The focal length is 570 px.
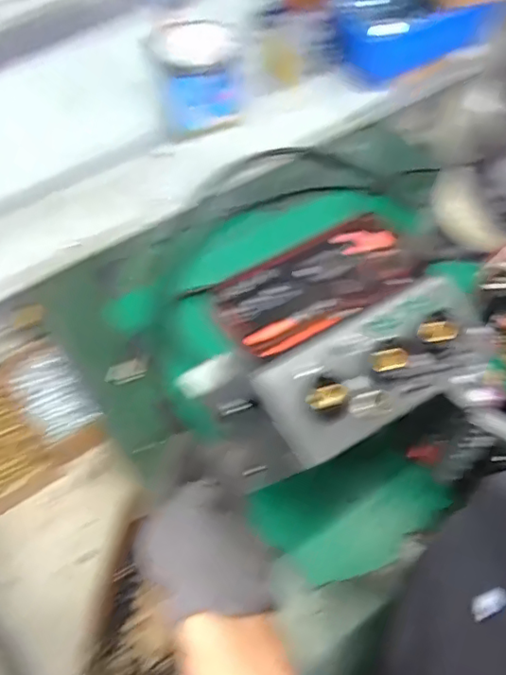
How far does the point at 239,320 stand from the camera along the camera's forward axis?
0.389 metres

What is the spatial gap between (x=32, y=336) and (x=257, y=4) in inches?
22.25

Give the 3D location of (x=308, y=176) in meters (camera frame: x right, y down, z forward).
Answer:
(0.078, -0.220, 0.819)

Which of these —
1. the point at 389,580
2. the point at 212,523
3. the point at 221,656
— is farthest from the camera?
the point at 389,580

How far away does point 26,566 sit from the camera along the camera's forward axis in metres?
0.605

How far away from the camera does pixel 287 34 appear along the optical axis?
89.7 cm

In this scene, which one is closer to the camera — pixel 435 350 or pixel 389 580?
pixel 435 350

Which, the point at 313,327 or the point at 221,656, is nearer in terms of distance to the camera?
the point at 221,656

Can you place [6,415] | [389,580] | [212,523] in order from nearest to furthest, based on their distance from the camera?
[212,523], [389,580], [6,415]

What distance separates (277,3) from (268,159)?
223 millimetres

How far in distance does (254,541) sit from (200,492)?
5.1 centimetres

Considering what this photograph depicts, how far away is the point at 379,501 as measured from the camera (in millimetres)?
592

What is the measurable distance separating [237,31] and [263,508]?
27.58 inches

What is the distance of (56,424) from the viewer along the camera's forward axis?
678 mm

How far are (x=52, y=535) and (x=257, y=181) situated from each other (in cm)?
52.9

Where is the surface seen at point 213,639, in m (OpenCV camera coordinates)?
(-0.021, 0.161, 0.292)

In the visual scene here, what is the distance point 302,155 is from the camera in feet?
2.763

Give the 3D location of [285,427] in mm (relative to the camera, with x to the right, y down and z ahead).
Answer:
(21, 58, 363)

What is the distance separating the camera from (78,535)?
0.633 meters

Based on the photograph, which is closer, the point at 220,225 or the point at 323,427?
the point at 323,427

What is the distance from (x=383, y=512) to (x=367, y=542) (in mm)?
35

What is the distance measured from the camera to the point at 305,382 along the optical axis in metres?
0.369

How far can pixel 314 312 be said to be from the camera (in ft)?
1.300
